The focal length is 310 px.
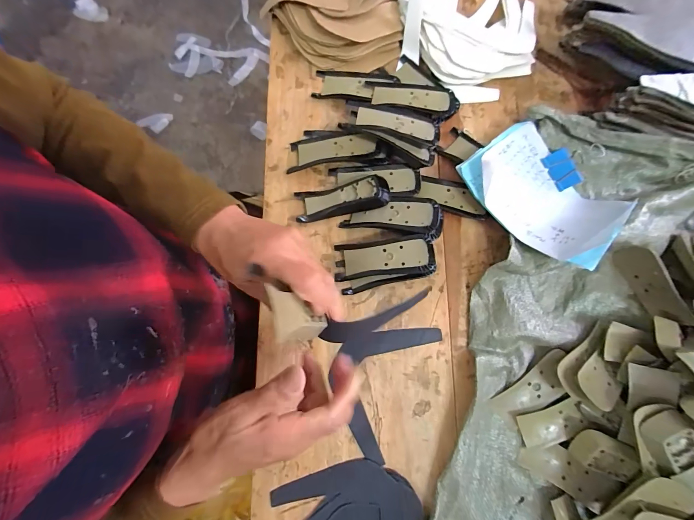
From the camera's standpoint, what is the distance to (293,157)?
1.346 ft

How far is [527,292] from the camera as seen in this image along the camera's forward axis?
38.9 centimetres

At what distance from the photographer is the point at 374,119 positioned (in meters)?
0.383

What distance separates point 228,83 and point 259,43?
0.210 meters

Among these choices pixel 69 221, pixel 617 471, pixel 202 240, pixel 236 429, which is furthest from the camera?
pixel 617 471

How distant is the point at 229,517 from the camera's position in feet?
2.628

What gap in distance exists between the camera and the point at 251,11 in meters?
1.279

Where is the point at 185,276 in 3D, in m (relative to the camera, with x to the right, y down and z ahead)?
(-0.142, 0.015, 0.270)

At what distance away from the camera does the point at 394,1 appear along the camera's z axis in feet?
1.449

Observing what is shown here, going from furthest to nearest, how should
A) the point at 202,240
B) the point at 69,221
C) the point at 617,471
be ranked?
1. the point at 617,471
2. the point at 202,240
3. the point at 69,221

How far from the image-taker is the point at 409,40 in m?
0.441

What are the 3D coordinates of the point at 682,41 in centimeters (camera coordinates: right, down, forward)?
(42.0, -27.4, 38.4)

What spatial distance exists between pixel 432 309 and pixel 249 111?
1177 mm

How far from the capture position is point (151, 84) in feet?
4.012

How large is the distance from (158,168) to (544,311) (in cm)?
45.0

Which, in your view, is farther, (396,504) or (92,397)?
(396,504)

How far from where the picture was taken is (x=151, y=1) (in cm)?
125.8

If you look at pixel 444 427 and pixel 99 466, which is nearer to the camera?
pixel 99 466

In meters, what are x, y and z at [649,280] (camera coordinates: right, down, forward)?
(0.371, 0.025, 0.375)

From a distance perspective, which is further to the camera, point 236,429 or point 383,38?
point 383,38

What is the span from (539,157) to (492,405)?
328mm

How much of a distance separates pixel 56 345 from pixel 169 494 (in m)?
0.148

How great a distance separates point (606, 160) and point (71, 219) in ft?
1.919
